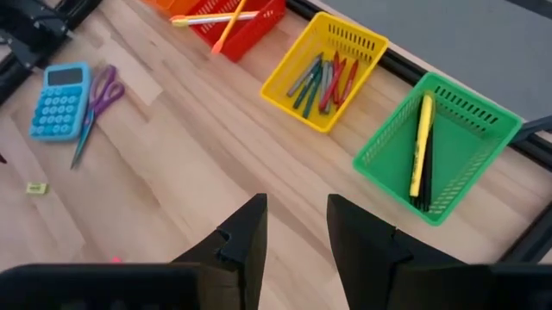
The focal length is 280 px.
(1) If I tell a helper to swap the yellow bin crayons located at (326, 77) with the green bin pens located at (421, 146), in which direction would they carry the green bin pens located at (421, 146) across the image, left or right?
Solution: Left
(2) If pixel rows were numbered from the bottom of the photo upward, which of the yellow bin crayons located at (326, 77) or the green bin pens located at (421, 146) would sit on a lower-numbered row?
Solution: The green bin pens
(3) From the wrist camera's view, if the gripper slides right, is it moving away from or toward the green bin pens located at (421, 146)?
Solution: Toward
